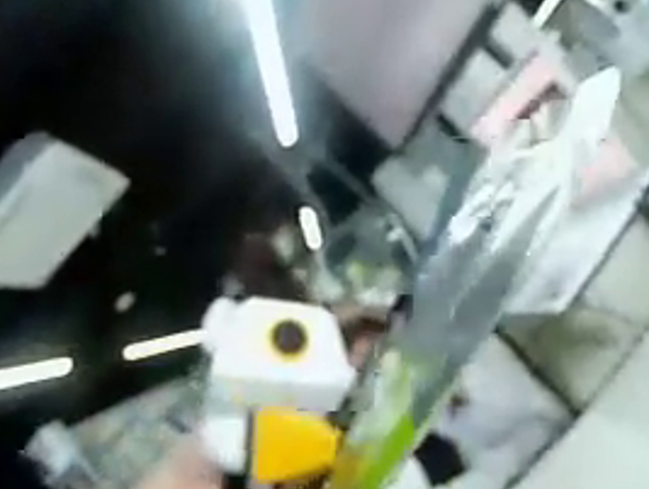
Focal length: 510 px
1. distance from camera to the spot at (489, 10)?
The depth is 55.1 cm.
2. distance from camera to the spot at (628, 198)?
The depth is 63.6 cm.
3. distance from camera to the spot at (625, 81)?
The depth is 293.2 cm.
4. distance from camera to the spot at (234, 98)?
The depth is 357.3 cm.
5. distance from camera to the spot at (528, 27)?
The depth is 388.5 cm.
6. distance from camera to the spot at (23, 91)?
The depth is 216.6 cm.
